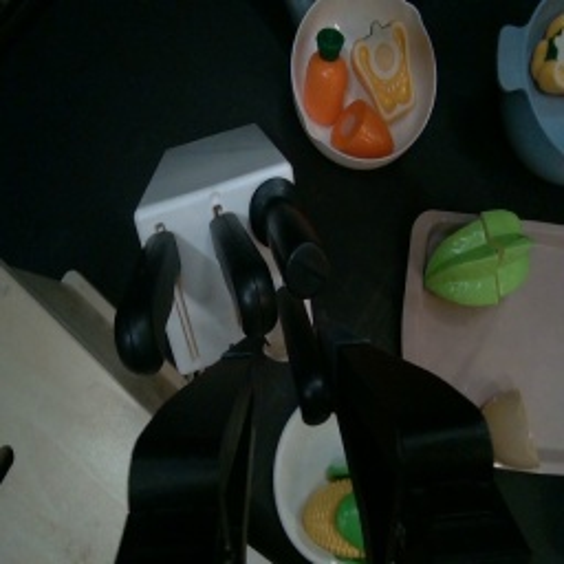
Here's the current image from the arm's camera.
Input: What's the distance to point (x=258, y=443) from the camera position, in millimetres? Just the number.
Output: 264
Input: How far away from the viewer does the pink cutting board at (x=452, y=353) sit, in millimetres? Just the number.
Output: 273
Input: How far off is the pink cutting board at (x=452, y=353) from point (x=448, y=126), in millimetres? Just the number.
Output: 148
